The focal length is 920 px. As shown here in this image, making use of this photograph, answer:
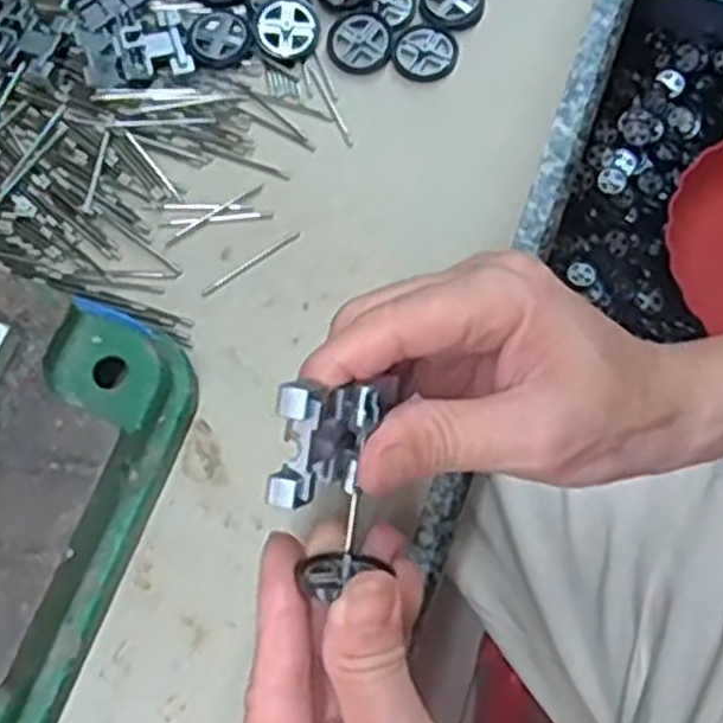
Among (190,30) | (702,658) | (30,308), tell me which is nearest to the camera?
(30,308)

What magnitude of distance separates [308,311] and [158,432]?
0.241 feet

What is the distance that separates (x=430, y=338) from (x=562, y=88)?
0.18m

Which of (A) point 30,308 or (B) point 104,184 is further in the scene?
(B) point 104,184

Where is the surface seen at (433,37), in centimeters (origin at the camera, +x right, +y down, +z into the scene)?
(3.0, -13.7, 38.5)

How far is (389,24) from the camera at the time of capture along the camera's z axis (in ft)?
1.27

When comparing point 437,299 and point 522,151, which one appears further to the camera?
point 522,151

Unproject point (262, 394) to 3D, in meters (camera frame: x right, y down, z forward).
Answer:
(-0.036, 0.012, 0.334)

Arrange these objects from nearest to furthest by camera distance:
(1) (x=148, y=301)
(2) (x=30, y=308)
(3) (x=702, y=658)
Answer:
(2) (x=30, y=308) < (1) (x=148, y=301) < (3) (x=702, y=658)

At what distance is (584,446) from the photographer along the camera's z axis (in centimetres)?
25.4

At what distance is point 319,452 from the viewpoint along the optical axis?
248mm

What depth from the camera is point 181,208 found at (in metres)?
0.36

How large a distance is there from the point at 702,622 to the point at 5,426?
0.35 meters

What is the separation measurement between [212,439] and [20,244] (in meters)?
0.11

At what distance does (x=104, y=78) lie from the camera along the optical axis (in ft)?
1.21

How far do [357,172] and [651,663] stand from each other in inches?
11.40

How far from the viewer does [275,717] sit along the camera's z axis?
9.62 inches

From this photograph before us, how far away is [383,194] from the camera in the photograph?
0.36 m

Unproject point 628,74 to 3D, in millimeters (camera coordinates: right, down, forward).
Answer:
(251, -271, 862)

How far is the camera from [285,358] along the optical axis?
340mm

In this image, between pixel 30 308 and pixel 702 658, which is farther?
pixel 702 658

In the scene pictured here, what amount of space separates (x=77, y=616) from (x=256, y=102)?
212mm

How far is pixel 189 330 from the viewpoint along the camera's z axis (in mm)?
342
